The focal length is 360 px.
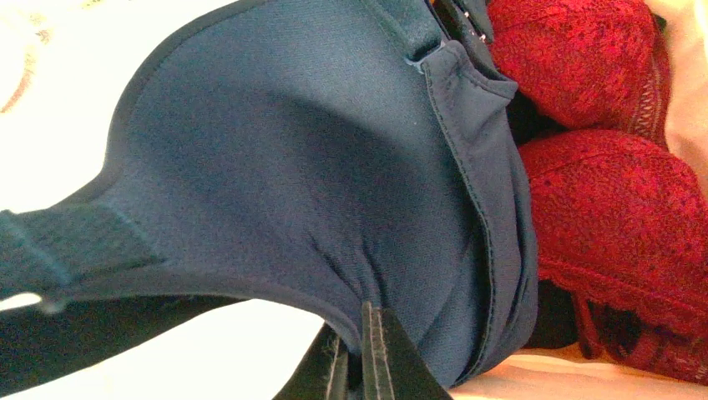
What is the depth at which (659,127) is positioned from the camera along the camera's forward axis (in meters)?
0.237

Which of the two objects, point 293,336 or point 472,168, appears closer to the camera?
point 472,168

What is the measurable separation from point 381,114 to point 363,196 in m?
0.033

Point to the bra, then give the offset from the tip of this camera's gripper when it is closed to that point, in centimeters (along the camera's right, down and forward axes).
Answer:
[284, 182], offset (-2.6, -4.1, 2.5)

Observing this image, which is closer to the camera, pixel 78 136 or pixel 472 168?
pixel 472 168

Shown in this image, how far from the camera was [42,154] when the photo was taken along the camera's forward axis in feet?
1.262

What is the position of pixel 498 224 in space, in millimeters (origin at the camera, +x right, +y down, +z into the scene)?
(55, 8, 137)

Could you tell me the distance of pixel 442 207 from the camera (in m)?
0.137

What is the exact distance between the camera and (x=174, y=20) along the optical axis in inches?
16.21

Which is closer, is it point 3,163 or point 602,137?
point 602,137

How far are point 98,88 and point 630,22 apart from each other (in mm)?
487

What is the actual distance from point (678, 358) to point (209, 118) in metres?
0.222

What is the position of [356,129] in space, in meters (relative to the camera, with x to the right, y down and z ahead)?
(0.000, -0.028, 0.135)

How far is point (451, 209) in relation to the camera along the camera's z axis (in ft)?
0.453

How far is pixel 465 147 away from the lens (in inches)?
5.11

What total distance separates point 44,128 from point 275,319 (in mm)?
360

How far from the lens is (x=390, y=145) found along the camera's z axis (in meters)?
0.137

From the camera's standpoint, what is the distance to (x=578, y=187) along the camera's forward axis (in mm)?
170
